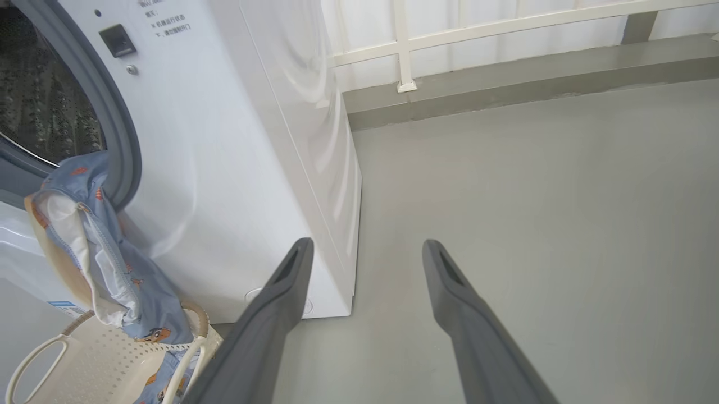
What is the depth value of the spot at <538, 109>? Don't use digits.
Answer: Eighty-six centimetres.
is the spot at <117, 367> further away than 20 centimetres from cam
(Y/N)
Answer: Y.
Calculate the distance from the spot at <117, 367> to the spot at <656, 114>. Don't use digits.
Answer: One hundred thirty-five centimetres.
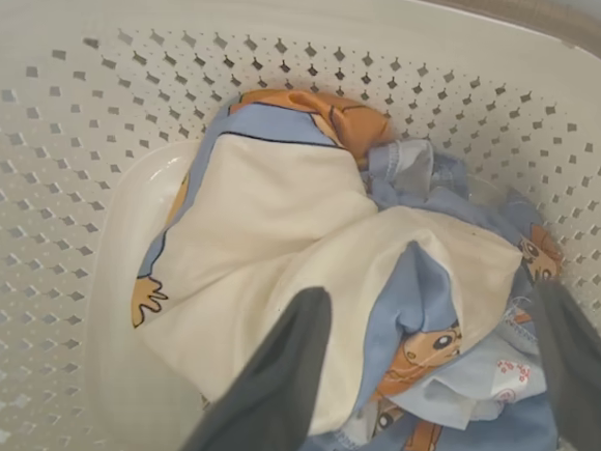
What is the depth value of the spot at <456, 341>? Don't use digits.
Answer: Eighteen centimetres.
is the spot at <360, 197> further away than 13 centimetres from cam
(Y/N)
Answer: Y.
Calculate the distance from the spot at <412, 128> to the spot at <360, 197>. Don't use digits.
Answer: Seven centimetres.
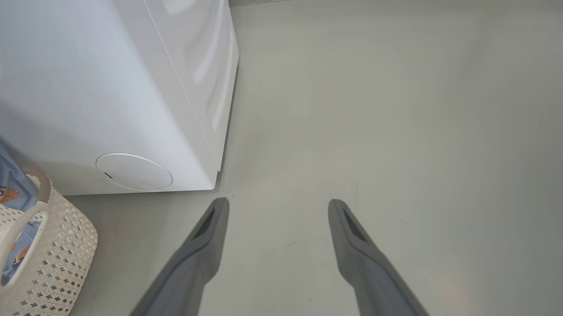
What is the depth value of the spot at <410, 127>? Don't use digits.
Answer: Forty-eight centimetres.
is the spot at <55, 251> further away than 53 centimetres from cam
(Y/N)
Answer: N.
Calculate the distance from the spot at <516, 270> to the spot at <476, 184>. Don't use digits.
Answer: Thirteen centimetres.
